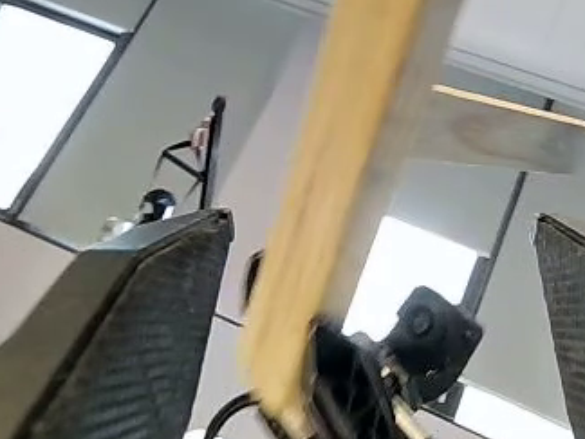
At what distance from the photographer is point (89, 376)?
7.1 cm

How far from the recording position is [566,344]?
86mm

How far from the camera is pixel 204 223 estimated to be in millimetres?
97

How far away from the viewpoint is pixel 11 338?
74 millimetres

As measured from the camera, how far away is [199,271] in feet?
0.312

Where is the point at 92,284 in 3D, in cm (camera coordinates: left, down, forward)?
(2.4, 0.8, 7.6)

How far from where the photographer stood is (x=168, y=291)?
84 mm

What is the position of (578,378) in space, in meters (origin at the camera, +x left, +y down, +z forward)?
(-0.044, 0.025, 0.080)

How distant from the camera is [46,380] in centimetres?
6.8

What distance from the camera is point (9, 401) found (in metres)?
0.066

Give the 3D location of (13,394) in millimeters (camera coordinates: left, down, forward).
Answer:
(29, 18, 67)

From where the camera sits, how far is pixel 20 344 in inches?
2.85
